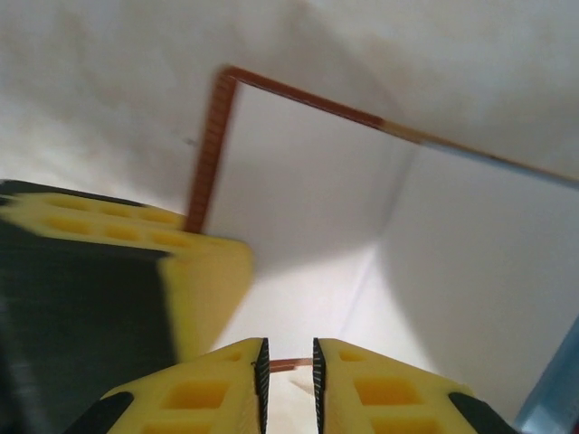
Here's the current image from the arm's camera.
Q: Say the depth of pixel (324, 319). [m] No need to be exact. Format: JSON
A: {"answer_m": 0.14}
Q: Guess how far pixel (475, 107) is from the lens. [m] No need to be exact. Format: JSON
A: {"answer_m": 0.12}
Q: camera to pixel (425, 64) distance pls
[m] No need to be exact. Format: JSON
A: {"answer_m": 0.12}
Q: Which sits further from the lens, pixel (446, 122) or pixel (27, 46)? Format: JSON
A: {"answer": "pixel (27, 46)"}
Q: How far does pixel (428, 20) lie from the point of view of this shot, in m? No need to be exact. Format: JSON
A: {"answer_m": 0.12}
